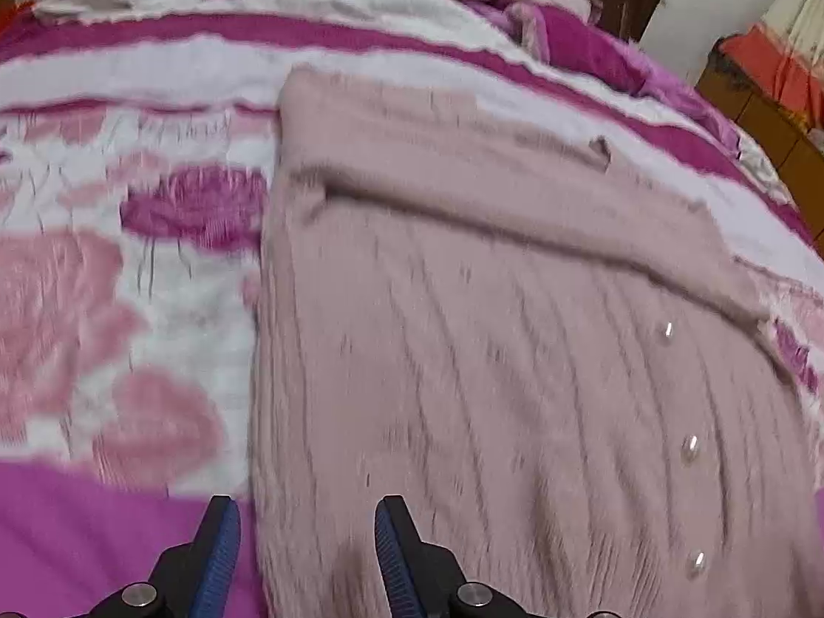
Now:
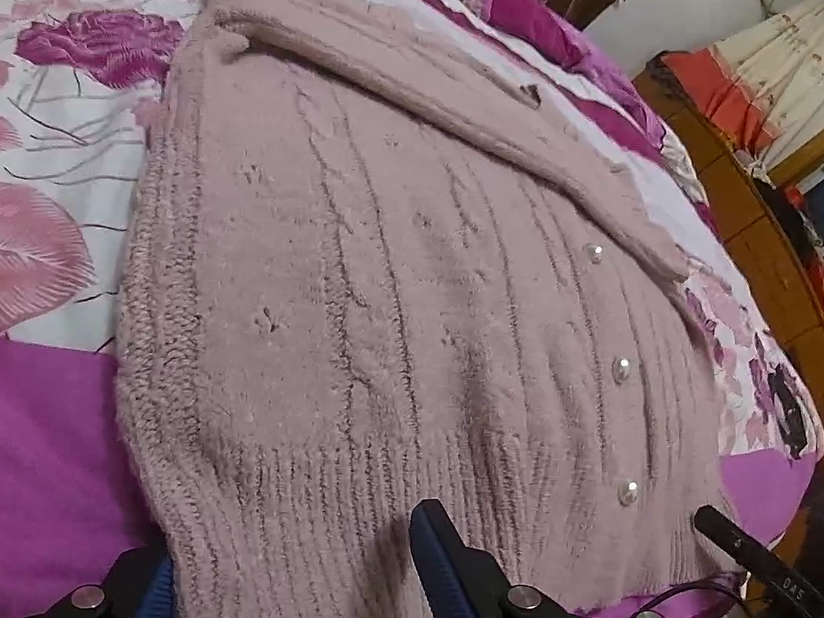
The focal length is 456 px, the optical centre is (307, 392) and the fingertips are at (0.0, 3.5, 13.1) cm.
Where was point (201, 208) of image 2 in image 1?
[307, 390]
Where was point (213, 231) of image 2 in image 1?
[317, 407]
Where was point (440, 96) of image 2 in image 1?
[508, 203]
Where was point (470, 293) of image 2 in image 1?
[538, 415]
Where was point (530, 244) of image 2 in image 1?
[600, 343]
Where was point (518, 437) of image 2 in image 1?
[578, 537]
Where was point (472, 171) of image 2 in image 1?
[542, 279]
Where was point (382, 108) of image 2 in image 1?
[454, 232]
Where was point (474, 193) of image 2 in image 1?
[543, 305]
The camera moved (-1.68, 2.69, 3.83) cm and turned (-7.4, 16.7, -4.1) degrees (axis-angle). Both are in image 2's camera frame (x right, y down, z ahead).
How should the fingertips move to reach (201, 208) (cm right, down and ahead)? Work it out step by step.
In image 1: (307, 390)
Lens distortion: too large to triangulate
Depth by eye ≈ 11.8 cm
Right of the camera ≈ -3.0 cm
Down from the camera ≈ -5.2 cm
Offset = (right, down, depth) - fingertips = (-3.0, -5.2, 11.8) - (0.0, 3.5, 13.1) = (-3.0, -8.7, -1.3) cm
Between the fingers? no
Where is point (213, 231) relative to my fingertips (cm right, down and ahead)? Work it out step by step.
In image 1: (317, 407)
Lens distortion: too large to triangulate
Depth by eye ≈ 11.8 cm
Right of the camera ≈ -2.6 cm
Down from the camera ≈ -4.4 cm
Offset = (right, down, depth) - fingertips = (-2.6, -4.4, 11.8) - (0.0, 3.5, 13.1) = (-2.6, -7.9, -1.3) cm
Between the fingers? no
